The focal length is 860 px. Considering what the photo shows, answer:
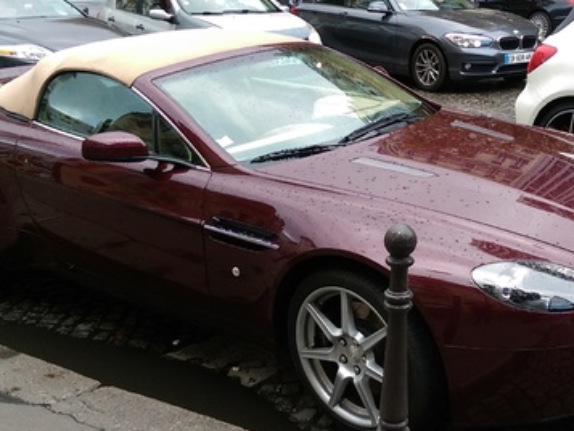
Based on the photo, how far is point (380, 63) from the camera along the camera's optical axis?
39.7 ft

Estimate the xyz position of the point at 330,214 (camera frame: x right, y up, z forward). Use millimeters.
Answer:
(164, 3, 3223)

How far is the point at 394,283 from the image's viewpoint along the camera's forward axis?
2004 mm

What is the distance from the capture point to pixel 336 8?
1285 cm

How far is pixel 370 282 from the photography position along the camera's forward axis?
306cm

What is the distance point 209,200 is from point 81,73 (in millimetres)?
1242

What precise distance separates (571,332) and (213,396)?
1.67 m

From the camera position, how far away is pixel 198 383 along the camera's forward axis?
3942 mm

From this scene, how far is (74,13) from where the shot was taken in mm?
10426

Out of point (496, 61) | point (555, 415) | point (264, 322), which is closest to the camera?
point (555, 415)

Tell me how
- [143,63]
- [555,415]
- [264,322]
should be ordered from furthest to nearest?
[143,63] > [264,322] > [555,415]

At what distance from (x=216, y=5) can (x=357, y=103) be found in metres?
7.88

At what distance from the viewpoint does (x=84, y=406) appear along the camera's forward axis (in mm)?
3549

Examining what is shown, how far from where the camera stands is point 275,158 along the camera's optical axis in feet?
12.1

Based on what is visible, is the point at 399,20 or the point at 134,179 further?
the point at 399,20

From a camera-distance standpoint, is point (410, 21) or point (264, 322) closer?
point (264, 322)

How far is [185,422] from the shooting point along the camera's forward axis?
337 cm

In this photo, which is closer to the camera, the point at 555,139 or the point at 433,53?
the point at 555,139

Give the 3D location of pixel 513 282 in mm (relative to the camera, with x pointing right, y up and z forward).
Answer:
(764, -226, 2844)

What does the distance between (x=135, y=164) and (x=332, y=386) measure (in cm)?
134

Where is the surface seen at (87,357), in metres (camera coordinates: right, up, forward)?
(-0.95, -0.69, 4.28)

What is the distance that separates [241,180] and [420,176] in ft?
2.39

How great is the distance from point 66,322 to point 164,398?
1.11 meters
